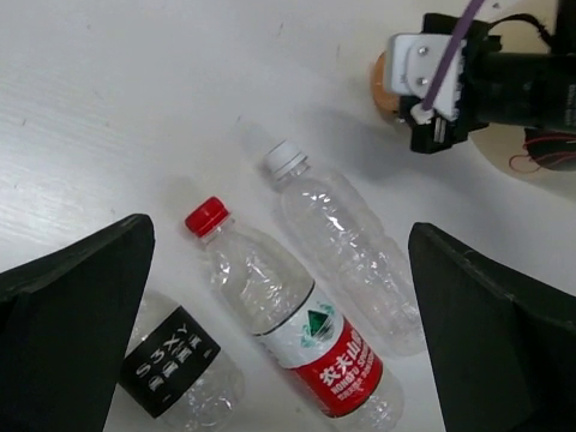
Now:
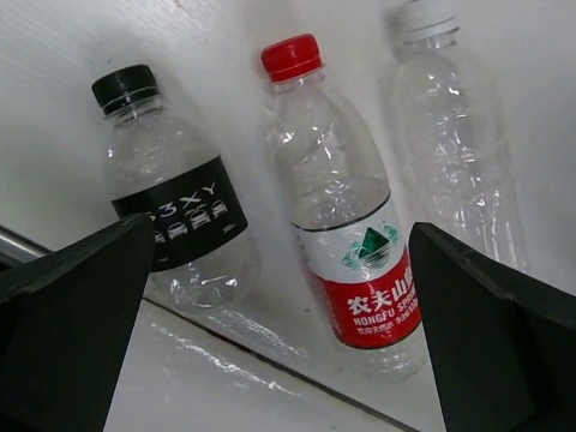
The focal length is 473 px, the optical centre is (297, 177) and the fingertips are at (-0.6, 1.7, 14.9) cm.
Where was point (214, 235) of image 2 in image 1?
[198, 360]
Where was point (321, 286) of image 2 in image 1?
[295, 376]
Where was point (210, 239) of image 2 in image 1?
[197, 364]
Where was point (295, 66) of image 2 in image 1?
[211, 220]
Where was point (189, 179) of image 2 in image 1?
[165, 327]
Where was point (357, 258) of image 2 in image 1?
[310, 338]
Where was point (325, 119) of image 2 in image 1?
[247, 250]
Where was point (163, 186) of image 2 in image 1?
[149, 339]
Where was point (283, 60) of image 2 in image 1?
[201, 219]
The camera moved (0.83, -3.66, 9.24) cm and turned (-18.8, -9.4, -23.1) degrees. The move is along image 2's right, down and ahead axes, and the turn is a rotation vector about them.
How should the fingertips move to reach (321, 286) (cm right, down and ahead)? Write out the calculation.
Same point in image 1: (295, 376)
Lens distortion: small
With the camera's turn undone = (295, 376) rotated by (18.8, 9.4, 23.1) degrees = (326, 214)
Parallax in y = 214 − 286 = -72 px
Pixels from centre = 214 − 177 = 37 px
Depth = (focal length × move down − pixels from centre × move ahead) ÷ parallax = (473 × (-3.66) − 37 × 9.24) ÷ (-72) = (-1731.18 − 341.88) ÷ (-72) = -2073.06 ÷ (-72) = 28.8 cm
Right of the camera = (x − centre x) × depth ÷ focal length = (321 − 297) × 28.8 ÷ 473 = 1.5 cm
Down from the camera = (y − centre y) × depth ÷ focal length = (286 − 177) × 28.8 ÷ 473 = 6.6 cm
Offset = (right, down, depth) − fingertips = (1.5, 6.6, 28.8) − (-0.6, 1.7, 14.9) = (2.1, 4.9, 13.9) cm
Between the fingers? no
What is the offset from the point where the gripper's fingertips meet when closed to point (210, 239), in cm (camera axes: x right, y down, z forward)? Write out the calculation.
Same point in image 1: (197, 364)
Lens distortion: small
With the camera's turn undone = (197, 364) rotated by (18.8, 9.4, 23.1) degrees = (248, 167)
Parallax in y = 167 − 239 = -72 px
Pixels from centre = 167 − 177 = -10 px
Depth = (focal length × move down − pixels from centre × move ahead) ÷ parallax = (473 × (-3.66) − (-10) × 9.24) ÷ (-72) = (-1731.18 − (-92.4)) ÷ (-72) = -1638.78 ÷ (-72) = 22.8 cm
Right of the camera = (x − centre x) × depth ÷ focal length = (210 − 297) × 22.8 ÷ 473 = -4.2 cm
Down from the camera = (y − centre y) × depth ÷ focal length = (239 − 177) × 22.8 ÷ 473 = 3.0 cm
Offset = (right, down, depth) − fingertips = (-4.2, 3.0, 22.8) − (-0.6, 1.7, 14.9) = (-3.6, 1.3, 7.9) cm
Between the fingers? no
